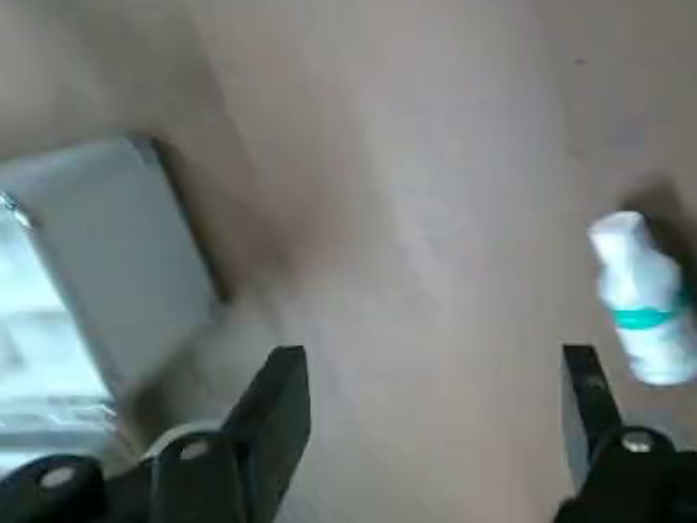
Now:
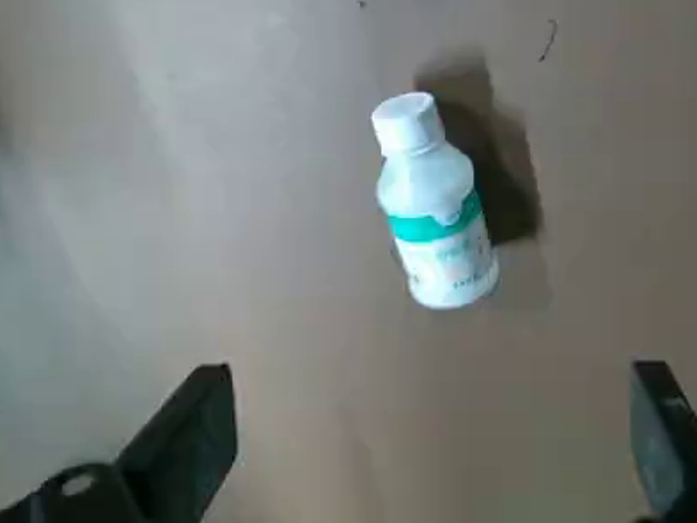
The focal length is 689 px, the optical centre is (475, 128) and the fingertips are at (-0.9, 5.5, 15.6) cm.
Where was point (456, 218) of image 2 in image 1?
[670, 308]
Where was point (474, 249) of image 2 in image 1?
[688, 332]
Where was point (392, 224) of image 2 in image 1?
[613, 316]
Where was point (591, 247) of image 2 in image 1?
out of view
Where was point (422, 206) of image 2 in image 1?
[641, 300]
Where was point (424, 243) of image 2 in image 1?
[644, 330]
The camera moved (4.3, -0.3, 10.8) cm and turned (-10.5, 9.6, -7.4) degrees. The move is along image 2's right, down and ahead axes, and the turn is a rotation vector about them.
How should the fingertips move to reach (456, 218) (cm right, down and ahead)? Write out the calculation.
Same point in image 1: (670, 308)
Lens distortion: small
Corrected for the turn = (670, 308) rotated by (10.5, -9.6, 7.4) degrees = (531, 189)
Disparity in x = 531 - 456 = 75 px
Pixels from centre = 531 - 475 = 56 px
Depth = (focal length · move right - pixels from centre · move ahead) / disparity = (689 · 4.3 - 56 · 10.8) / 75 = (2962.7 - 604.8) / 75 = 2357.9 / 75 = 31.4 cm
Right of the camera = (x - centre x) · depth / focal length = (456 - 475) · 31.4 / 689 = -0.9 cm
Down from the camera = (y - centre y) · depth / focal length = (218 - 128) · 31.4 / 689 = 4.1 cm
Offset = (right, down, depth) - fingertips = (-0.9, 4.1, 31.4) - (-0.9, 5.5, 15.6) = (0.0, -1.4, 15.8) cm
Between the fingers? no
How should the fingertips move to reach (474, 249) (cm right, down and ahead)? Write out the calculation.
Same point in image 1: (688, 332)
Lens distortion: small
Corrected for the turn = (688, 332) rotated by (10.5, -9.6, 7.4) degrees = (543, 212)
Disparity in x = 543 - 474 = 69 px
Pixels from centre = 543 - 475 = 68 px
Depth = (focal length · move right - pixels from centre · move ahead) / disparity = (689 · 4.3 - 68 · 10.8) / 69 = (2962.7 - 734.4) / 69 = 2228.3 / 69 = 32.3 cm
Right of the camera = (x - centre x) · depth / focal length = (474 - 475) · 32.3 / 689 = 0.0 cm
Down from the camera = (y - centre y) · depth / focal length = (249 - 128) · 32.3 / 689 = 5.7 cm
Offset = (right, down, depth) - fingertips = (0.0, 5.7, 32.3) - (-0.9, 5.5, 15.6) = (0.9, 0.2, 16.7) cm
Between the fingers? no
